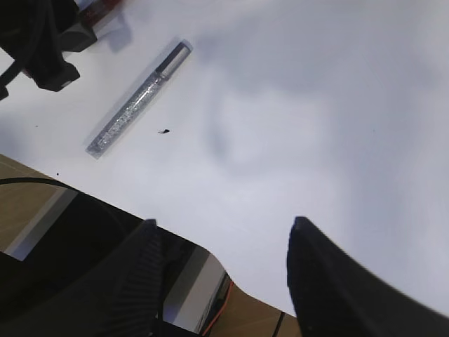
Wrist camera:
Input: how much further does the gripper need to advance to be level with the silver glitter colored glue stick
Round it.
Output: about 19 cm
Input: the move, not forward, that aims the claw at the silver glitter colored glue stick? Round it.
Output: 6 cm left, then 0 cm up
